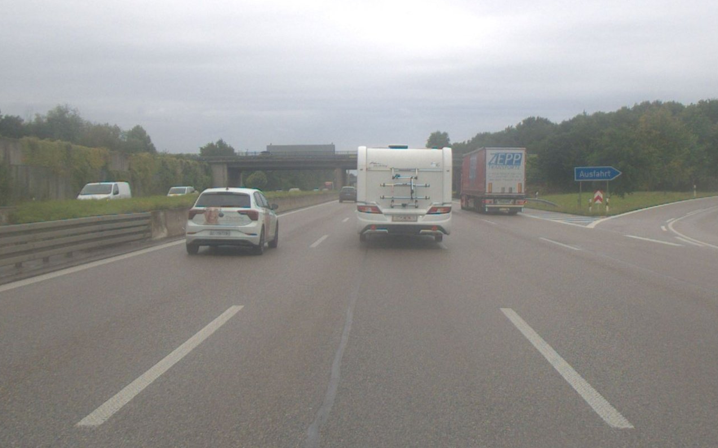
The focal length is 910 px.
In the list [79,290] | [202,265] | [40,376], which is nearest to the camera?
[40,376]

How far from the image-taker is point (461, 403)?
262 inches

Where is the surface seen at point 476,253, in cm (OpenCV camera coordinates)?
(287, 68, 2217)

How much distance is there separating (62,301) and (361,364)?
5.78 meters

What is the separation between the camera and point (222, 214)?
18666 millimetres

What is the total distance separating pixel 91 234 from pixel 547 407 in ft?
54.0

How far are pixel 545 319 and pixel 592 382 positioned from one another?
359cm

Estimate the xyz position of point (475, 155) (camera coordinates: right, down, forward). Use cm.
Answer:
(793, -442, 6157)

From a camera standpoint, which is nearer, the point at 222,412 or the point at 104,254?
the point at 222,412

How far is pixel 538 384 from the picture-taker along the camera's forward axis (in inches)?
287

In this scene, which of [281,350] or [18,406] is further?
[281,350]

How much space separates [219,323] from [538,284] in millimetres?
6478

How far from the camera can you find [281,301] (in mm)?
12197

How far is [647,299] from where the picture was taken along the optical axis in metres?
12.8

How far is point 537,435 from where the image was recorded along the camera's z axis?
5.80 m

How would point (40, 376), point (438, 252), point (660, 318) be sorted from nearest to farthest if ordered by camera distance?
point (40, 376) < point (660, 318) < point (438, 252)

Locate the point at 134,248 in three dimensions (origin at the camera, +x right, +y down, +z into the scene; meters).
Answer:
(-5.57, 0.56, 23.03)

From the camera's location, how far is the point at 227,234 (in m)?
18.6

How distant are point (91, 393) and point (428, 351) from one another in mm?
3128

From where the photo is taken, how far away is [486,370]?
7765 millimetres

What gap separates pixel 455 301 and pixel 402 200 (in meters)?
9.70

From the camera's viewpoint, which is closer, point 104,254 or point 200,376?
point 200,376

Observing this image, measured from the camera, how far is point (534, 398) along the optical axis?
22.3 ft
